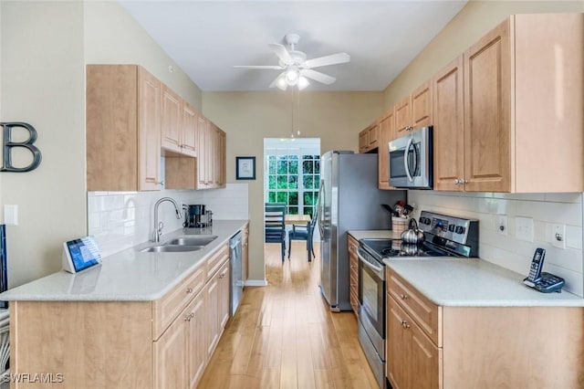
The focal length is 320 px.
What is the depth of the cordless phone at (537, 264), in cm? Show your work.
Edge pixels: (543, 248), (527, 286)
Physical span across the view ~ 19.5 cm
Span in pixels = sqrt((543 - 527)**2 + (286 - 248)**2) = 41 px
Distance = focal length * physical span / span in pixels = 320 * 19.5 / 41 = 152.2 cm
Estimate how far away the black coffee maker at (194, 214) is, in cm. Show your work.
Edge pixels: (184, 215), (205, 215)
Physical span across the view ~ 26.1 cm
Span in pixels = 205 - 184 = 21 px
Distance = focal length * physical span / span in pixels = 320 * 26.1 / 21 = 397.7 cm
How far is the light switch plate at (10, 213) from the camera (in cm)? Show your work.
Edge pixels: (10, 204), (10, 225)
Physical span across the view ~ 12.4 cm
Span in pixels = 225 - 204 = 21 px
Distance = focal length * physical span / span in pixels = 320 * 12.4 / 21 = 189.0 cm
